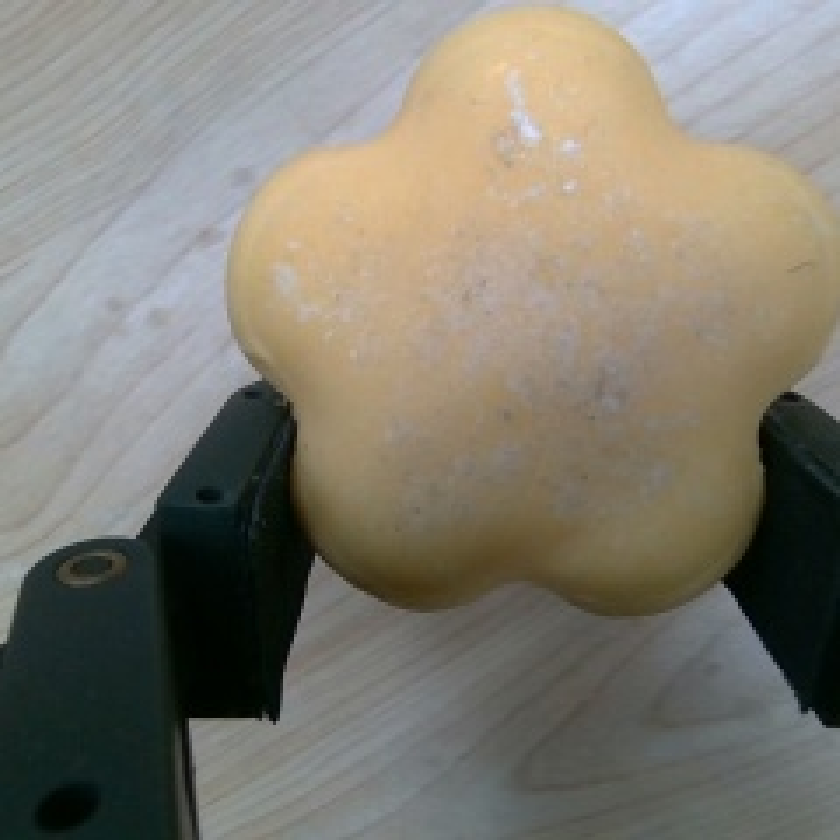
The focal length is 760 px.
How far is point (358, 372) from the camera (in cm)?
7.8
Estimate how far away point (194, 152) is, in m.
0.13
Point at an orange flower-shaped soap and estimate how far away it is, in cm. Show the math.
Position in the image: (540, 278)
Opposite edges: (293, 161), (753, 515)
Apparent size = √((753 - 293)² + (515 - 161)²) = 580 px
True size ≈ 6.3 cm
Depth = focal length × true size / apparent size = 760 × 6.3 / 580 = 8.3 cm
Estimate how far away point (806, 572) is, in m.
0.08
